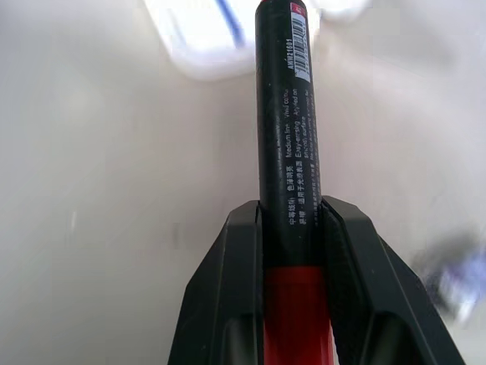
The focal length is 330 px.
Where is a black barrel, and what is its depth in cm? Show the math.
Pixel: (291, 198)
Endpoints: (258, 129), (315, 127)
Apparent span = √((315 − 258)² + (129 − 127)²) = 57 px
Actual span ≈ 1.6 cm
Depth = focal length × actual span ÷ apparent span = 330 × 1.6 ÷ 57 = 9.3 cm
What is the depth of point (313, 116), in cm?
9.6
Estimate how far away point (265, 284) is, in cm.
8.1
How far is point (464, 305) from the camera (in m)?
0.144
